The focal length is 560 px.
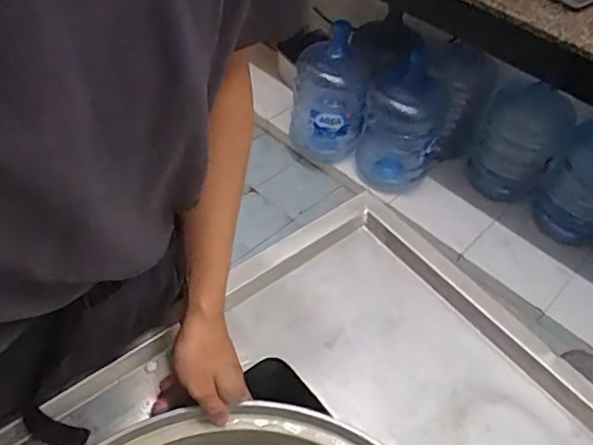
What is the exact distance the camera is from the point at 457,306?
0.732 meters

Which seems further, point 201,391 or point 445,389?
point 445,389

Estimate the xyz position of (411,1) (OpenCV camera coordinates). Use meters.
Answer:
(0.385, -0.739, 1.852)

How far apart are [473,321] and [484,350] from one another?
0.044 metres

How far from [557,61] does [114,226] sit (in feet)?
4.055

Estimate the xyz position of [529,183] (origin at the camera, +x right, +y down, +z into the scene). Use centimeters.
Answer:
(78.9, -13.3, 187.9)

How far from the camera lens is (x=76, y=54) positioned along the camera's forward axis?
0.251m

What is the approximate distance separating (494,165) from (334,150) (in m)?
0.558

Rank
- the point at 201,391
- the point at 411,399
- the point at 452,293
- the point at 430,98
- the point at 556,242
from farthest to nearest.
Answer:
the point at 430,98 → the point at 556,242 → the point at 452,293 → the point at 411,399 → the point at 201,391

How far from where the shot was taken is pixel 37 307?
1.151ft

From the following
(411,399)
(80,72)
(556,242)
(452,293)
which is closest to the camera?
(80,72)

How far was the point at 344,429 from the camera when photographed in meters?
0.565

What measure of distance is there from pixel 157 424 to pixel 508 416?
391 millimetres

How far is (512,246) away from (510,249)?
0.49 inches

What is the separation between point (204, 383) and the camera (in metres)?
0.524

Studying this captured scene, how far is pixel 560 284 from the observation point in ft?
5.890

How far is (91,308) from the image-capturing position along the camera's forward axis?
487 millimetres

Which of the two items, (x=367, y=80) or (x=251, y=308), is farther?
(x=367, y=80)

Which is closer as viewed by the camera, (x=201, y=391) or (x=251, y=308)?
(x=201, y=391)

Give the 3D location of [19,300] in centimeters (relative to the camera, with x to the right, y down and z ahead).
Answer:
(-16.4, 4.6, 32.8)

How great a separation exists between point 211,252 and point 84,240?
0.209 m

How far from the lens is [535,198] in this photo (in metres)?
1.870

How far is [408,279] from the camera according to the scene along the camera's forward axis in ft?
2.487
